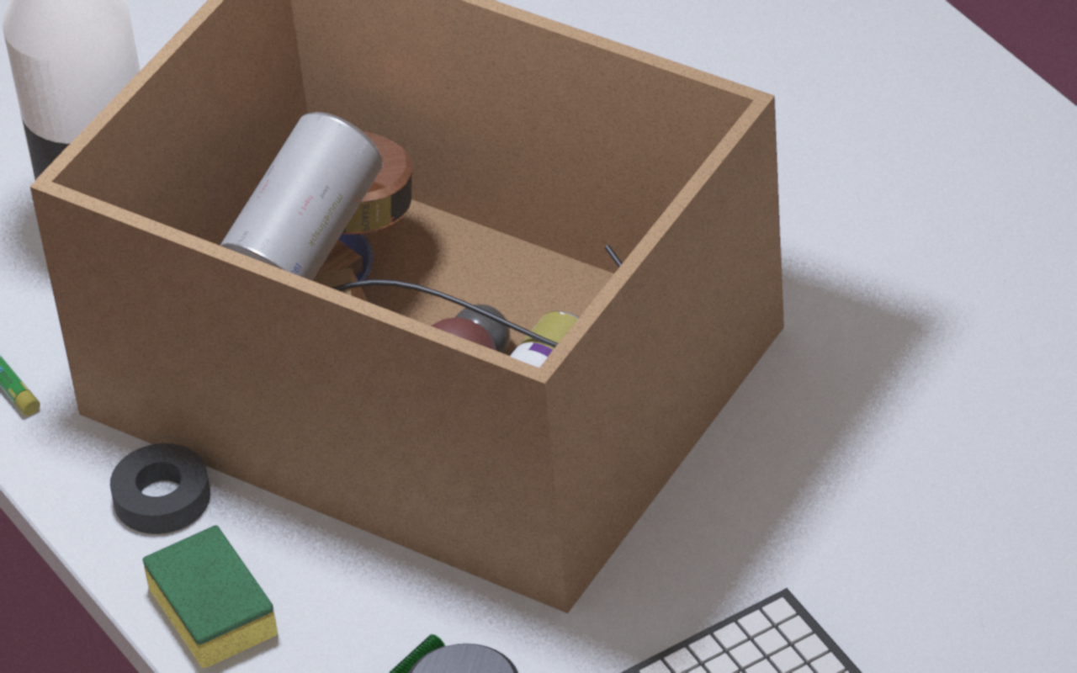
camera range to point (198, 99) (m): 2.87
depth to the can at (307, 195) (m): 2.80
the sponge at (209, 596) distance to camera (m): 2.72
point (1075, 645) camera depth (m): 2.68
lens-to-point (185, 304) distance (m): 2.73
point-to-point distance the sponge at (209, 596)–point (427, 531) (m): 0.15
the can at (307, 195) / point (448, 322) distance (m): 0.13
